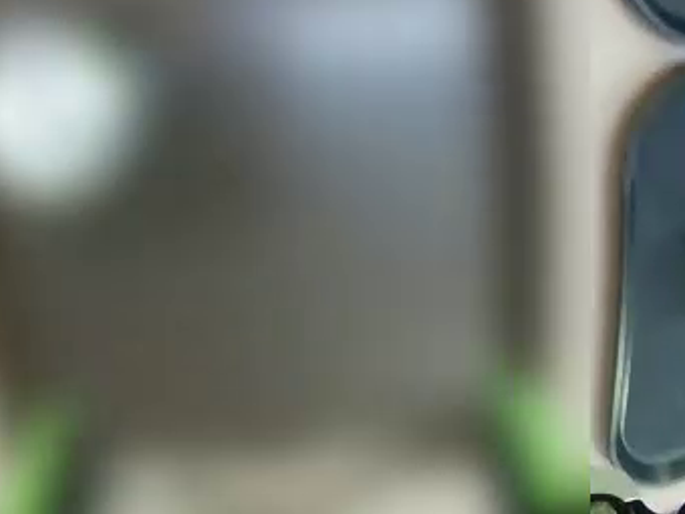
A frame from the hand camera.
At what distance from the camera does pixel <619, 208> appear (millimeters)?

372

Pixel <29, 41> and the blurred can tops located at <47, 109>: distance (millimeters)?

33

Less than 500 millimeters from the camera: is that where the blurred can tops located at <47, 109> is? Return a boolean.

True

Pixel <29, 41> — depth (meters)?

0.298

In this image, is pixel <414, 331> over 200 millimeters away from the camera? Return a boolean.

True

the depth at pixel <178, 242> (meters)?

0.343

